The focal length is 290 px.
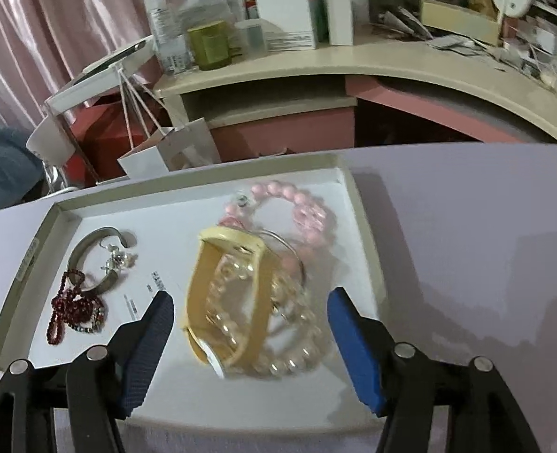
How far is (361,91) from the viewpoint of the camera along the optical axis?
1.683 feet

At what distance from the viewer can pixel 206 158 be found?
22.71 inches

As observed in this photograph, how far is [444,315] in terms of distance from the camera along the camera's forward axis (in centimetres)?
14.9

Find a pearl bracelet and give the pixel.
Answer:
(298, 331)

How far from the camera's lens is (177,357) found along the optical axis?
0.156 m

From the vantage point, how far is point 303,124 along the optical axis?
0.582m

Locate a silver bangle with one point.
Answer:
[92, 253]

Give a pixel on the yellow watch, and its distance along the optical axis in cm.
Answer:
[228,290], 18.1 cm

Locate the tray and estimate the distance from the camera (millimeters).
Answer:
(31, 253), 204 millimeters

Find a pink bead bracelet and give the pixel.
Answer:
[298,206]

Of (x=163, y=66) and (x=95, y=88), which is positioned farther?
(x=163, y=66)

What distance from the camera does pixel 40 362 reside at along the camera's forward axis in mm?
153

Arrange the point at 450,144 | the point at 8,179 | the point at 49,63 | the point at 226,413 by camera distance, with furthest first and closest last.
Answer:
the point at 8,179 → the point at 49,63 → the point at 450,144 → the point at 226,413

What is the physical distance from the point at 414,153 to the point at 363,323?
0.681 ft

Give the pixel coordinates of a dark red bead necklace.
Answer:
(73,310)

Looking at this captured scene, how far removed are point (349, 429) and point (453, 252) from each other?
135 mm

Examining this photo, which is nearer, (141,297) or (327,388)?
(327,388)

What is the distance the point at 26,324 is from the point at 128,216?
147 millimetres

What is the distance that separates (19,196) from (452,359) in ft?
3.833

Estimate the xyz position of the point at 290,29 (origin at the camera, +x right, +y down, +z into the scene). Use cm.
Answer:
(3.4, -39.7, 49.1)

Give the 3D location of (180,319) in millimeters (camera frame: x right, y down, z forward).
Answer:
(-62, 60, 173)

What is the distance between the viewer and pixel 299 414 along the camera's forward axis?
0.418 ft

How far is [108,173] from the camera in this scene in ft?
1.953
